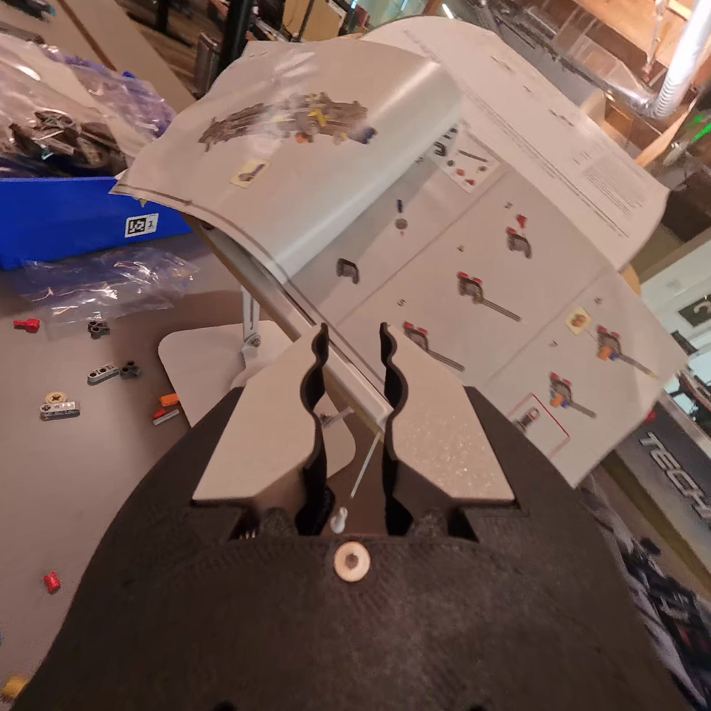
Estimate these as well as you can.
Find the distance between the spot at pixel <69, 20> and the camera. Answer in centimeters. Just the number.
62.9

which is deeper the spot at pixel <703, 151> or the spot at pixel <280, 39>
spot at pixel <703, 151>

Not the pixel distance, the real one: how far is the spot at pixel <71, 388> from the spot at pixel <280, 39> in centimeters? Just the number.
289.1

Need the camera-distance difference: the spot at pixel <110, 113> minus the spot at pixel <643, 193>. Answer in centimeters. Just the number.
5.4

Depth of the spot at pixel <611, 489> minus depth of the spot at pixel <71, 388> in centimeters? Just the number.
5.7

Give the 3D distance separating the spot at pixel <611, 489> and the spot at pixel <69, 20>. Answer in centimeters. Just the number.
125.9

Give an estimate of the distance between the spot at pixel <703, 151> and the spot at pixel <110, 113>. Answer in centimeters. Just the number.
797.6

